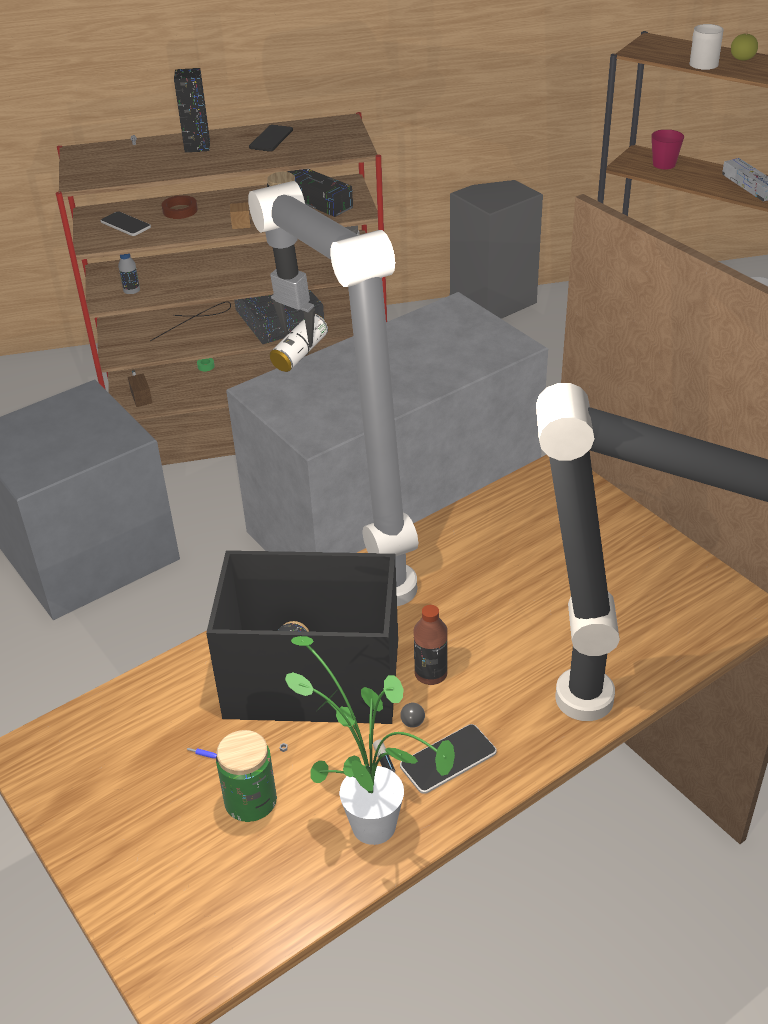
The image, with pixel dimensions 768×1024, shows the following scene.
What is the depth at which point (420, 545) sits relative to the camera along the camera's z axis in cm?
244.9

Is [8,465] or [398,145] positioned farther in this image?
[398,145]

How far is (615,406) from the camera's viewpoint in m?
2.46

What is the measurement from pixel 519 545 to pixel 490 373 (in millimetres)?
953

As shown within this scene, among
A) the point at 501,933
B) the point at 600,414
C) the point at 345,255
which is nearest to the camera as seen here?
the point at 600,414

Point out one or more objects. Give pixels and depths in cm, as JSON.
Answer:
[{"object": "bottle", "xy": [430, 647], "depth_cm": 210.3}, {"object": "jar", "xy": [246, 776], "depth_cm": 188.0}]

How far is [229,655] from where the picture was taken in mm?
2012

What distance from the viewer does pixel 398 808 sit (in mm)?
1871

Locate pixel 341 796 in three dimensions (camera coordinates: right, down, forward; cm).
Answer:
(-6.6, 44.4, 188.2)

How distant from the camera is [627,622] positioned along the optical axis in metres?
2.27

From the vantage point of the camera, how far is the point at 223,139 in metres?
3.45

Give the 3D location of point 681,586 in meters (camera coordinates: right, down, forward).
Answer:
(0.577, 0.144, 2.336)

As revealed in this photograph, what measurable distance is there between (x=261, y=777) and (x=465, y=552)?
724 millimetres

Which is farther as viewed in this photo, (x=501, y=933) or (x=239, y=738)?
(x=501, y=933)

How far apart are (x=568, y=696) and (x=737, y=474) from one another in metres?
0.56

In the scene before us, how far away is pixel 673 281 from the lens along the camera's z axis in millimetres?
2174

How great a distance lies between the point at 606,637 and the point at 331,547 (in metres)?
1.39

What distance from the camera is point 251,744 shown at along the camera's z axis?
190.5 cm
